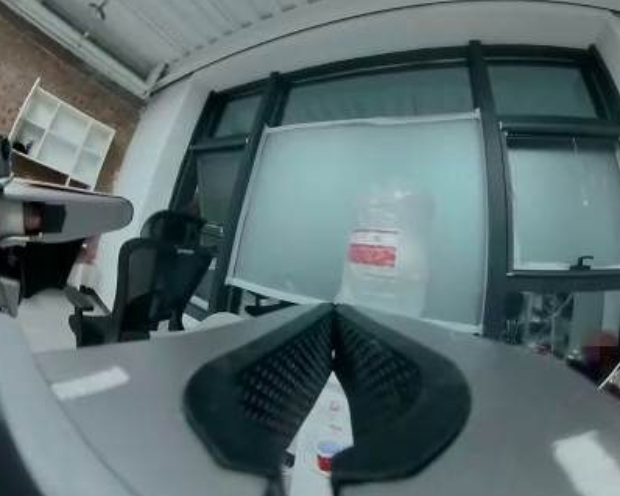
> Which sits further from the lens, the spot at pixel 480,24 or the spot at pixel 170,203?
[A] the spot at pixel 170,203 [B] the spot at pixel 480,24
A
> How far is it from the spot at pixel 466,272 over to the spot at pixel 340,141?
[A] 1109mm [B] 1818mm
A
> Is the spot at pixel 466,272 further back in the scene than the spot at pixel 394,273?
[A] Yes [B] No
A
